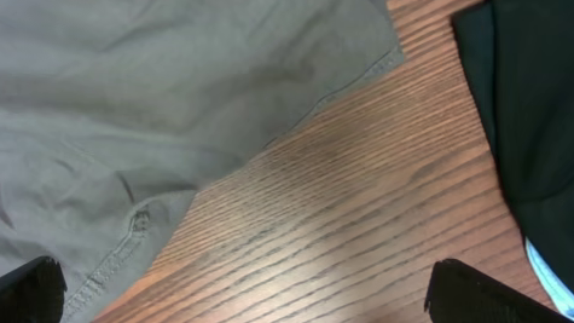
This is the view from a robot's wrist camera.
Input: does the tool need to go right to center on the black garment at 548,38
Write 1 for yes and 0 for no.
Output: 1
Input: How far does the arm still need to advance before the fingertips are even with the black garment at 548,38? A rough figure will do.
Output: 15 cm
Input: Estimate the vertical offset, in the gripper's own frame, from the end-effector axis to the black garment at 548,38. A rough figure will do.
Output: up 3 cm
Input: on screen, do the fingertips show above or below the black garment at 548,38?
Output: below
